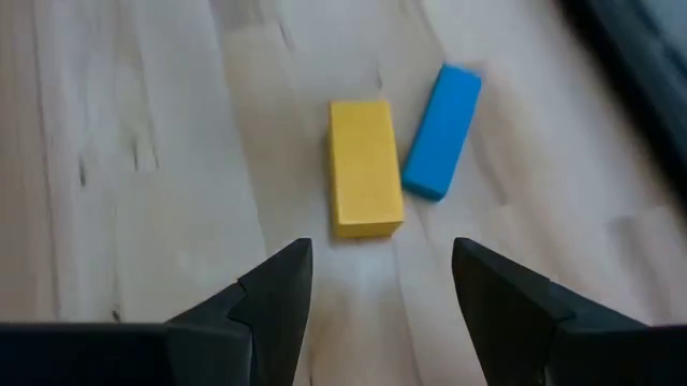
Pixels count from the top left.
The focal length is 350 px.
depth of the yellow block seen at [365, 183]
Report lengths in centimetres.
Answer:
15.7
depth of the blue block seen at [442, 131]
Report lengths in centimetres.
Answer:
18.4
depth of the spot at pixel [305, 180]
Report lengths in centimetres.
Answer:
18.6
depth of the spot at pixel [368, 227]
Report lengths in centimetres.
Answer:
16.2
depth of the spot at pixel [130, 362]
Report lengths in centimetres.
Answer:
3.5
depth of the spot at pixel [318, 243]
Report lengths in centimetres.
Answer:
17.6
